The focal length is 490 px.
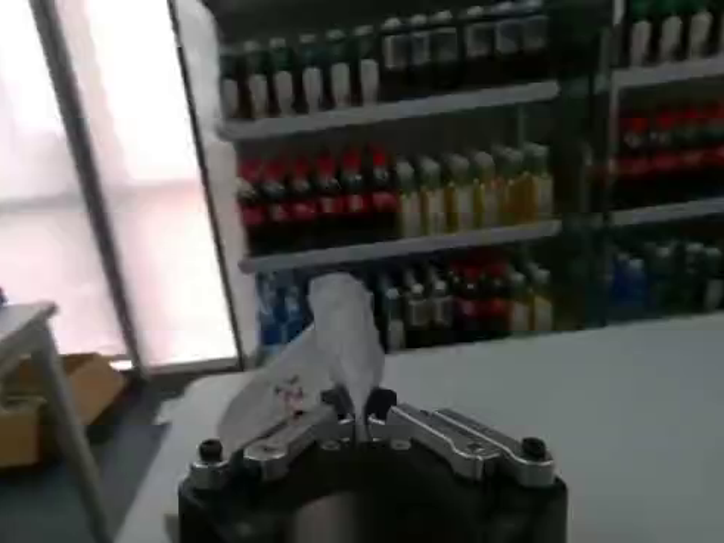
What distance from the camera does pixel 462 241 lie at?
1338 mm

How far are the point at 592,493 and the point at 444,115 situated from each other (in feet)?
4.591

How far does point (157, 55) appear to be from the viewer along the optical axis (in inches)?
67.76

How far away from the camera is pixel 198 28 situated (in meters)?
1.209

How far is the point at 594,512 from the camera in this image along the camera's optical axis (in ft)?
1.200

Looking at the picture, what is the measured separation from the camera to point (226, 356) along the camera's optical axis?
2110mm

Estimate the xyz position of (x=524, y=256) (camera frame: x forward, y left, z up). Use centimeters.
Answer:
(155.5, -50.1, 4.7)

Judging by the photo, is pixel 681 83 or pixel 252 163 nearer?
pixel 252 163

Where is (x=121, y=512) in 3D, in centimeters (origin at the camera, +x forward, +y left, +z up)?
(147.5, 76.5, -76.7)

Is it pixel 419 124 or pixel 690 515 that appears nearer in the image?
pixel 690 515

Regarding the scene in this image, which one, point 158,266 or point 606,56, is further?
point 158,266

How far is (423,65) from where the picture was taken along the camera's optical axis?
1271 millimetres

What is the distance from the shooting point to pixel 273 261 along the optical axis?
1.322 metres

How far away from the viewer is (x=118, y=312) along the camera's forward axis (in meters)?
1.963

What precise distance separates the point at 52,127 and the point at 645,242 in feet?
6.884

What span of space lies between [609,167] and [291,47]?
2.744 feet

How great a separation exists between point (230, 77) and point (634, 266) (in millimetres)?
1219
